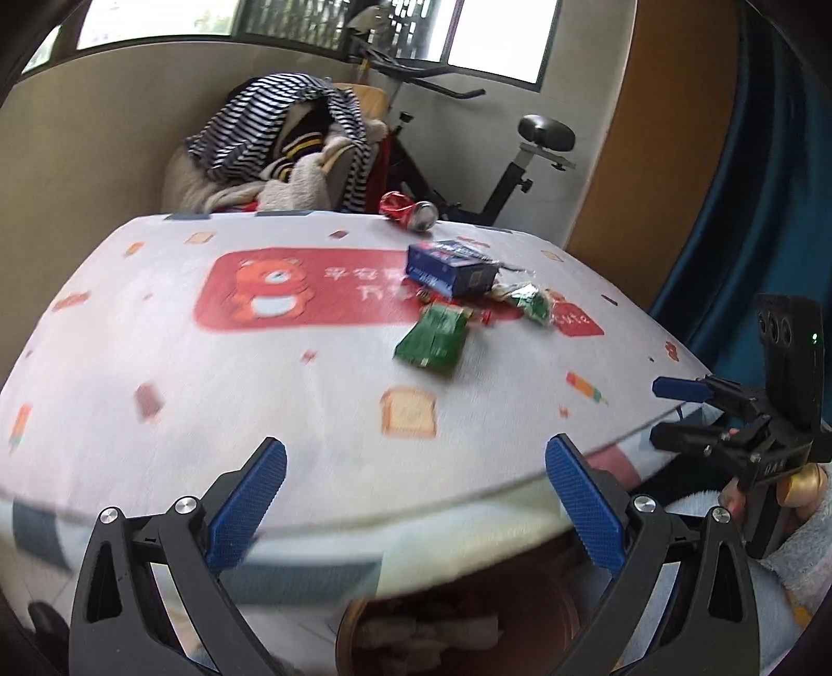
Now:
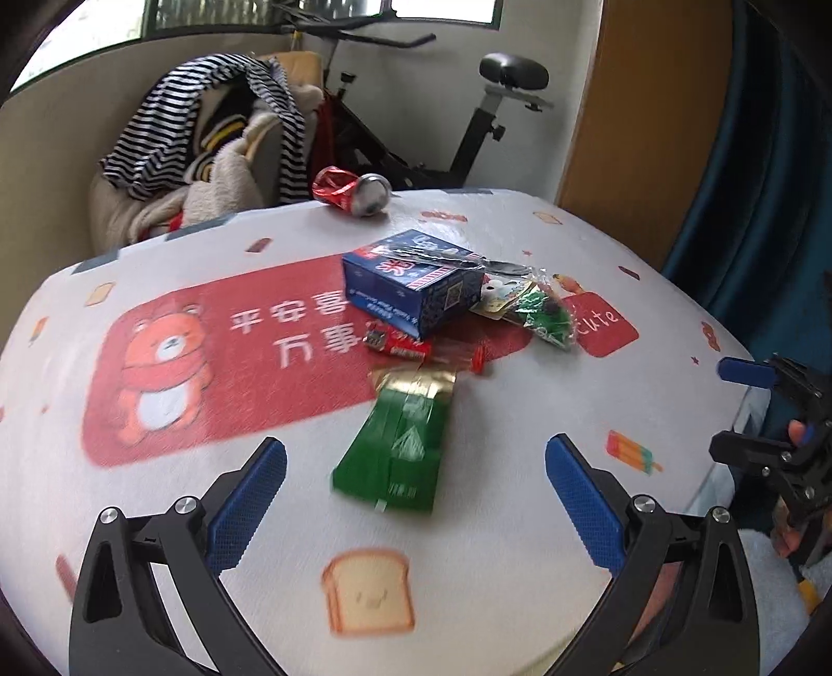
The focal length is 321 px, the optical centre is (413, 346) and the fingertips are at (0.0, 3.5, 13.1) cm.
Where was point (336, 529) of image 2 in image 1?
[394, 374]
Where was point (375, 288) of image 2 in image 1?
[427, 266]
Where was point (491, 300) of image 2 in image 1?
[498, 291]
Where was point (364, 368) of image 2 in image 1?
[415, 309]
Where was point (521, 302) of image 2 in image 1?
[518, 292]
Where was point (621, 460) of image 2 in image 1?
[576, 388]
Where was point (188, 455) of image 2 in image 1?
[294, 332]
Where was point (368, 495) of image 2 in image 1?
[417, 355]
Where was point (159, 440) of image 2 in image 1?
[271, 322]
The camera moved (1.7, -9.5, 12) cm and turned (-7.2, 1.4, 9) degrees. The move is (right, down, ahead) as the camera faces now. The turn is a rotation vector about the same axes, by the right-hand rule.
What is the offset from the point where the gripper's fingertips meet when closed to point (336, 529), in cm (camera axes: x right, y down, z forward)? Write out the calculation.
Same point in image 1: (394, 374)
Lens distortion: too large to triangulate
Depth ~ 13.6 cm
Right of the camera ~ -3.8 cm
Down from the camera ~ 9.0 cm
From the fingertips = (right, down, depth) - fingertips = (-3.8, 9.0, 13.6) - (0.0, 3.5, 13.1) = (-3.8, 5.5, 0.5) cm
Between the fingers? no
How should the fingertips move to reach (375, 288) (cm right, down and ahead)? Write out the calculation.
Same point in image 1: (427, 266)
Lens distortion: small
Corrected for the turn = (427, 266) rotated by (7.2, -1.4, -9) degrees = (403, 221)
Parallax in y = 221 - 288 = -67 px
Pixels from centre = 221 - 346 = -125 px
Depth = (focal length * move down - pixels from centre * move ahead) / parallax = (321 * (-9.5) - (-125) * 12) / (-67) = (-3049.5 - (-1500)) / (-67) = -1549.5 / (-67) = 23.1 cm
Right of the camera = (x - centre x) * depth / focal length = (375 - 413) * 23.1 / 321 = -2.7 cm
Down from the camera = (y - centre y) * depth / focal length = (288 - 346) * 23.1 / 321 = -4.2 cm
From the fingertips = (right, down, depth) - fingertips = (-2.7, -4.2, 23.1) - (0.0, 3.5, 13.1) = (-2.7, -7.7, 10.0) cm
Between the fingers? no
